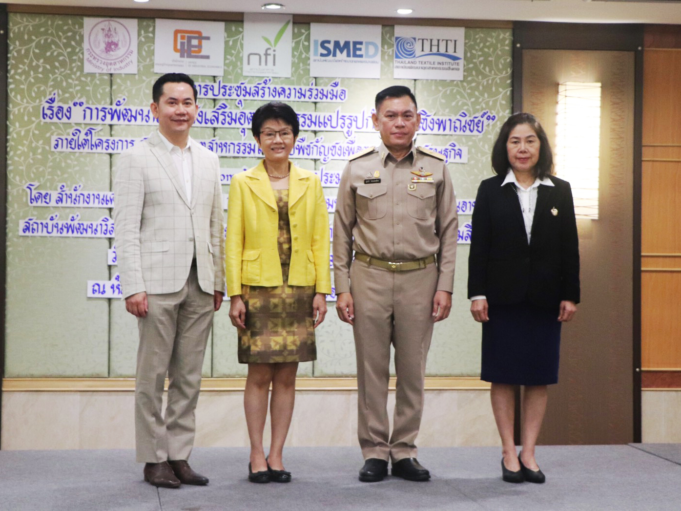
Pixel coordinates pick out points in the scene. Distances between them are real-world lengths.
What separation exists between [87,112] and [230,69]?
0.91 metres

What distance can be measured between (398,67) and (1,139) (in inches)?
97.1

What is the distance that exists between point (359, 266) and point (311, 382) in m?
1.52

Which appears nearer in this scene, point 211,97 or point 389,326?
point 389,326

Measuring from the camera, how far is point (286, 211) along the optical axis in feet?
11.1

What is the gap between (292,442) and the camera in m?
4.82

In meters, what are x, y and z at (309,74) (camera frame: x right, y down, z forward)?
(-0.19, -1.13, 4.80)

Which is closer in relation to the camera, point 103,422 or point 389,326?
point 389,326

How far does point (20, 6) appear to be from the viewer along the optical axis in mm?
4612

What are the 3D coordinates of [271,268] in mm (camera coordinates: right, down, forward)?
(-299, 58, 3333)

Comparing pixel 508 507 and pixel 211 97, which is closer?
pixel 508 507

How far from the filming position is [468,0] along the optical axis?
4.44 meters

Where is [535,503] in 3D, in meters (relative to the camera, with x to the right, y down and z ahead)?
(0.79, 1.00, 3.11)

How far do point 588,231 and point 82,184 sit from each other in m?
3.20

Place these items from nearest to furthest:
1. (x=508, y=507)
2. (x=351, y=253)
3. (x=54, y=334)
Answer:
(x=508, y=507) → (x=351, y=253) → (x=54, y=334)

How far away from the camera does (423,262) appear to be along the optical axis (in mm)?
3499

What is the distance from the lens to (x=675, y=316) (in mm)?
5011

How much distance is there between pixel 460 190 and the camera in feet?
16.1

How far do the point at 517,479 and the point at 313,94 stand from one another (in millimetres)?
2612

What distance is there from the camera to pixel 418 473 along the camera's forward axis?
3.42 meters

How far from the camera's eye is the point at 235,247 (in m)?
3.32

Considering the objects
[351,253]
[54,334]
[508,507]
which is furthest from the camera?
[54,334]

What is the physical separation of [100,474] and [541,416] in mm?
2054
